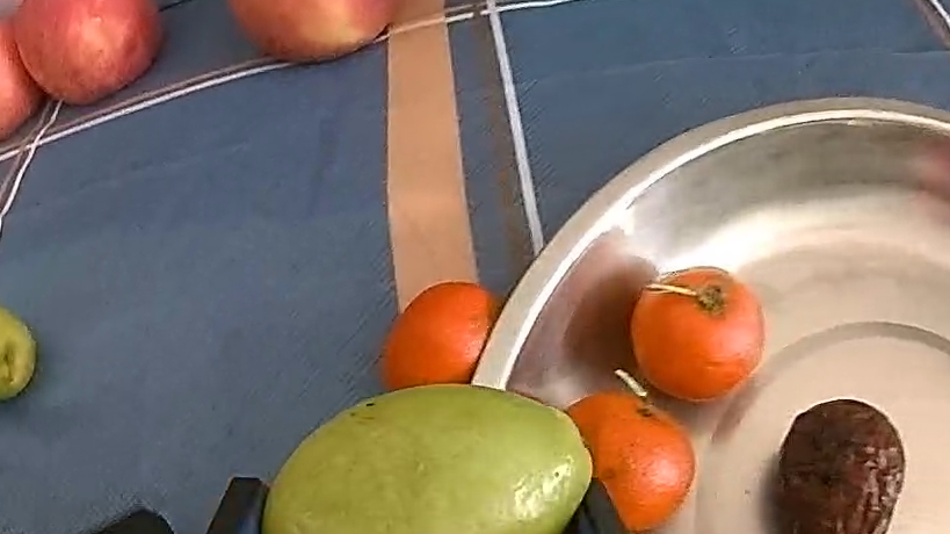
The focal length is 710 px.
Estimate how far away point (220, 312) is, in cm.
23.5
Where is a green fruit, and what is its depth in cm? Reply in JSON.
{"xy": [428, 497], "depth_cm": 9.7}
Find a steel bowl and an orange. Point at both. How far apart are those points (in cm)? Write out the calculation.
Steel bowl: at (932, 272), depth ~ 17.4 cm
Orange: at (442, 329), depth ~ 17.5 cm
Gap in the image plane ~ 15.2 cm
Depth gap = 17.5 - 17.4 = 0.1 cm
Total distance = sqrt(gap in the image plane**2 + depth gap**2) = sqrt(15.2**2 + 0.1**2) = 15.2 cm
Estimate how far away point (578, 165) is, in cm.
21.9
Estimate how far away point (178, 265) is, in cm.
25.0
